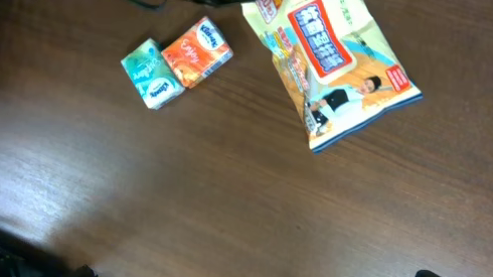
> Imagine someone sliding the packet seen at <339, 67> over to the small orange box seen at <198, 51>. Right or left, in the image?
left
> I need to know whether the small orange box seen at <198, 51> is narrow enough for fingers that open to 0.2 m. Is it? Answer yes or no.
Yes
